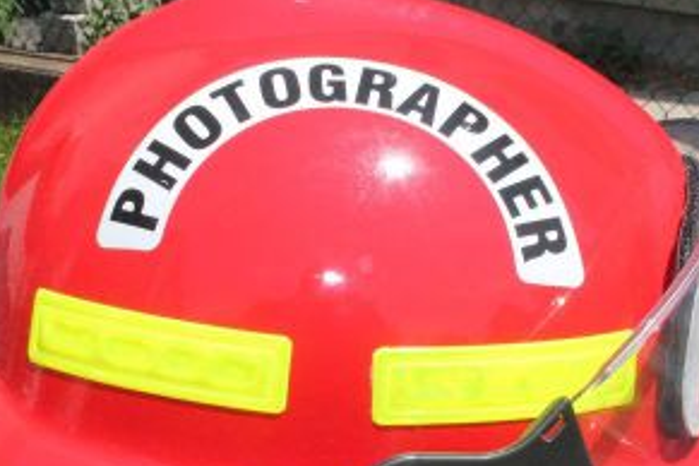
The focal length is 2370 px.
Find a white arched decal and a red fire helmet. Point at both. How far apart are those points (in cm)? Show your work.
White arched decal: at (356, 92), depth ≈ 91.0 cm
Red fire helmet: at (301, 318), depth ≈ 87.6 cm
Gap across the image ≈ 8.9 cm
Depth gap = 91.0 - 87.6 = 3.4 cm
Total distance = sqrt(gap across the image^2 + depth gap^2) = sqrt(8.9^2 + 3.4^2) = 9.5 cm
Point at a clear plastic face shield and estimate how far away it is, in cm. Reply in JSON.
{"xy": [695, 428], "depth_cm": 94.4}
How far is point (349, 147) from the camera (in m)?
0.89
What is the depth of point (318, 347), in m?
0.88
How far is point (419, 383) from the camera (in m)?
0.88
